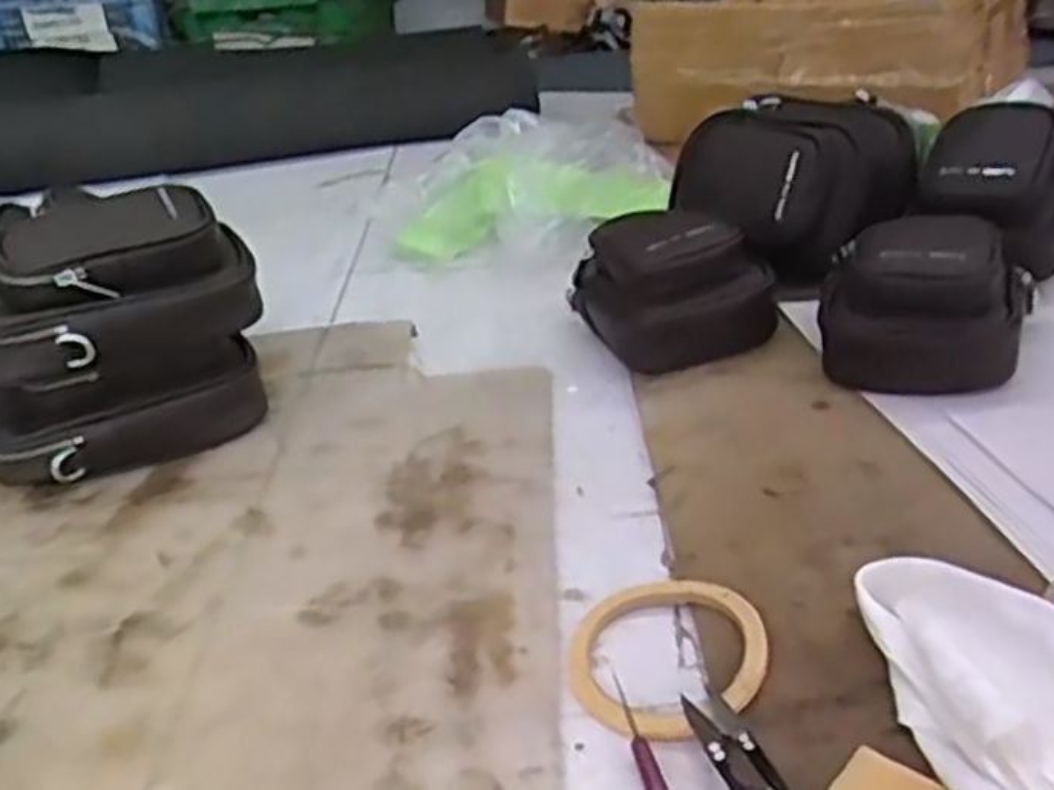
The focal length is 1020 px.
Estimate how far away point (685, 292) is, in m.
0.74
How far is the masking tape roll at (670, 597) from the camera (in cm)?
48.8
